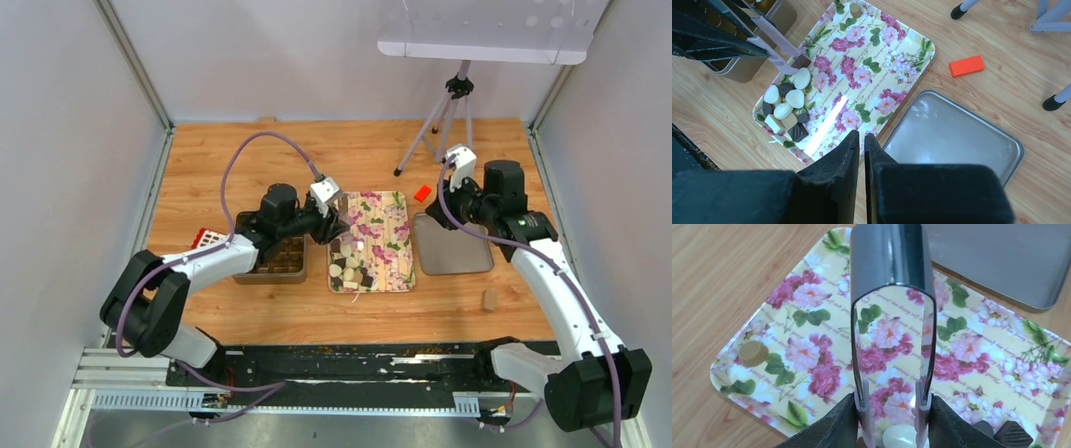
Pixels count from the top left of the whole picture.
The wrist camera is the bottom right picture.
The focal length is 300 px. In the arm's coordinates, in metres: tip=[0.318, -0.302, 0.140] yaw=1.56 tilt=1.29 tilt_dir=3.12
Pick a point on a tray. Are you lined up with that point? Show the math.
Tray: at (985, 357)
Spot straight below the gripper: (888, 439)
Gap right in the picture ~ 0.095 m
Gap up in the picture ~ 0.081 m
Picture right, in the arm's axes = (cos(yaw), sin(yaw)) = (cos(1.56), sin(1.56)) = (0.011, 1.000)
Picture up, in the arm's axes = (-sin(yaw), cos(yaw)) = (-1.000, 0.011)
Move = gap right * picture right + gap up * picture up = 0.095 * (0.011, 1.000) + 0.081 * (-1.000, 0.011) = (-0.080, 0.096) m
Goal = tip + move = (0.318, -0.302) + (-0.080, 0.096) = (0.238, -0.206) m
Length of the move = sqrt((-0.080)**2 + 0.096**2) = 0.125 m
Lined up (within 0.02 m)? 0.125 >= 0.02, so no
